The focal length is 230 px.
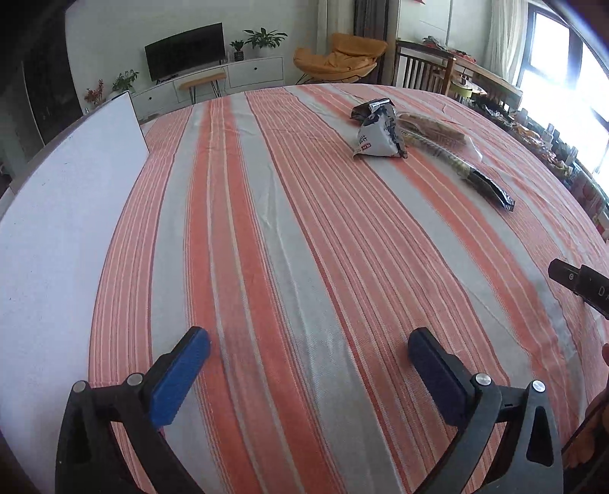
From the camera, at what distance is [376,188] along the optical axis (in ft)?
0.584

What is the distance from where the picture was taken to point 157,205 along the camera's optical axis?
0.561ft

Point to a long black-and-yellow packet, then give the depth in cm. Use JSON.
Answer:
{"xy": [472, 174], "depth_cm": 18.6}

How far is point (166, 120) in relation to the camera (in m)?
0.315

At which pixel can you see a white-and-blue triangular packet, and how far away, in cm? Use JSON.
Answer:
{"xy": [377, 139], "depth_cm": 19.0}

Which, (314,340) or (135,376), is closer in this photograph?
(135,376)

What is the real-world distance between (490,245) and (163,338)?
23.6 cm

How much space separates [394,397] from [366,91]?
1.695ft

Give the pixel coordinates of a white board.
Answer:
(61,212)

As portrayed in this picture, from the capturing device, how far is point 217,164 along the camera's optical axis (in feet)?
0.664

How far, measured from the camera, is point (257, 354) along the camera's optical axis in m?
0.105

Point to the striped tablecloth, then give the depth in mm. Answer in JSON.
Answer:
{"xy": [289, 236], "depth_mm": 148}

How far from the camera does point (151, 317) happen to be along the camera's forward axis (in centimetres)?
11.4

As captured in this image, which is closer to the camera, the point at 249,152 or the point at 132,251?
the point at 132,251

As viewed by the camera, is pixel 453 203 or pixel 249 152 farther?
pixel 249 152

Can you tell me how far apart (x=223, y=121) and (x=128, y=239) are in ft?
0.722

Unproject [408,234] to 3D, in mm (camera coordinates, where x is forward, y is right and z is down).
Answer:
(150, 69, -18)

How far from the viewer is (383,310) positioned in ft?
0.389

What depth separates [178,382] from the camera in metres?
0.073

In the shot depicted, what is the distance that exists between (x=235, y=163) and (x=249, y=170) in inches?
0.87

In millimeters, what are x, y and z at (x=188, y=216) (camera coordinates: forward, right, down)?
(160, -91, -34)
